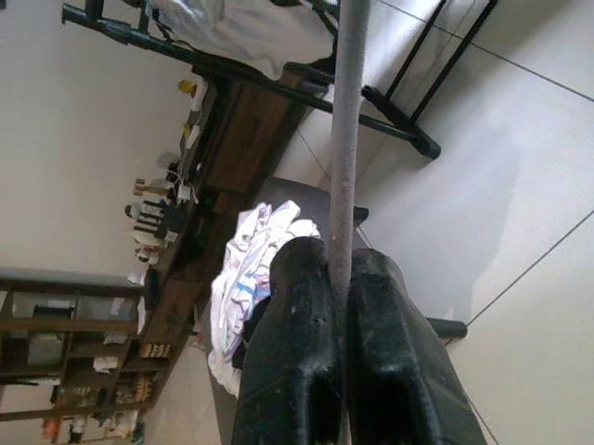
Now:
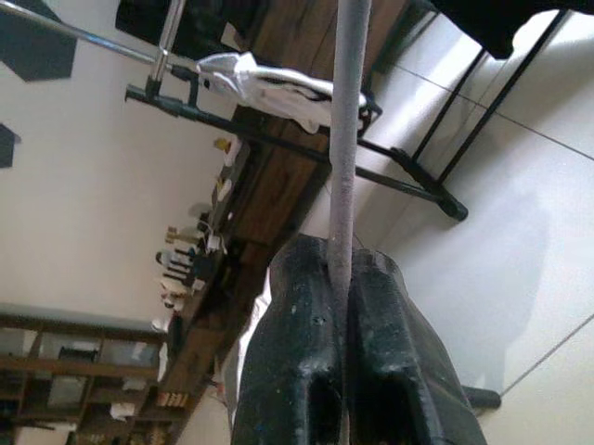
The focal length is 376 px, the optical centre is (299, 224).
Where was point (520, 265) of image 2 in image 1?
[489, 200]
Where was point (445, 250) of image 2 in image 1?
[417, 190]
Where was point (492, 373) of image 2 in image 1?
[460, 305]
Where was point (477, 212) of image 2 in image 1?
[450, 149]
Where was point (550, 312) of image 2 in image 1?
[517, 245]
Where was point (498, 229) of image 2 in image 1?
[470, 165]
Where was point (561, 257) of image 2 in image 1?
[530, 190]
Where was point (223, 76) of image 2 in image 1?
[174, 0]
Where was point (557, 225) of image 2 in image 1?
[527, 159]
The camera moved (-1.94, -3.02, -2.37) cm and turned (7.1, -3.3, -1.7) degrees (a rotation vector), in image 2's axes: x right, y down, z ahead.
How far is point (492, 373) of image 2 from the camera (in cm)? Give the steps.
Match in image 1: (460, 305)
Lens distortion: small
Without the rotation = (460, 305) rotated by (-7.1, 3.3, 1.7) degrees = (490, 364)
Disparity in y = 364 - 373 = -9 px, too small to triangulate
Estimated depth: about 83.0 cm
